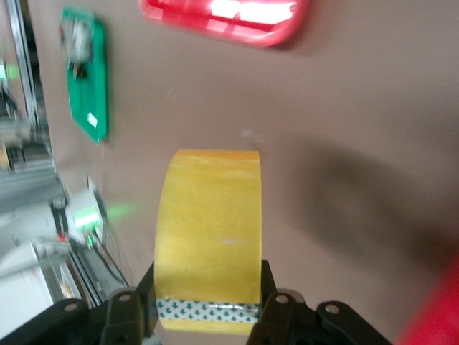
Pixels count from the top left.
The depth at the tape is 12.9 cm.
The physical width of the tape comes out to 4.9 cm.
Physically, the tape is about 9.5 cm in length.
